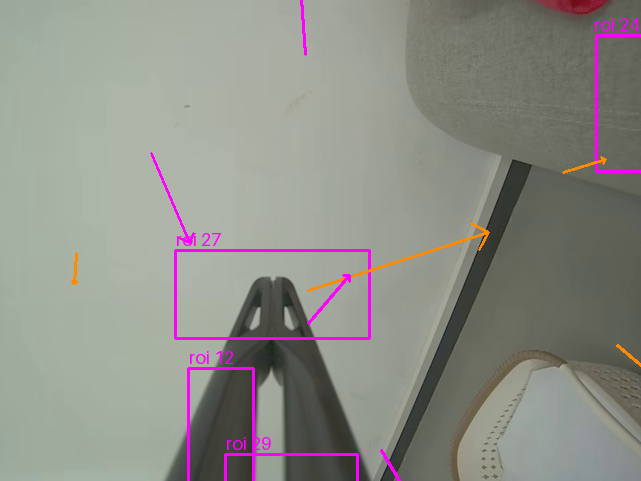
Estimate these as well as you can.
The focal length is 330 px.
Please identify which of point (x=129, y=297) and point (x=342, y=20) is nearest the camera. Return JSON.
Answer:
{"estimate": "point (x=342, y=20)"}
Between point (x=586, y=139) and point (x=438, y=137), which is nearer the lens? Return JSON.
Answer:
{"estimate": "point (x=586, y=139)"}
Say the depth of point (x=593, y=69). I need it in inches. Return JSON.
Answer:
{"estimate_in": 7.0}
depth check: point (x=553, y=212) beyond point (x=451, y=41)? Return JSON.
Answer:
{"estimate": true}
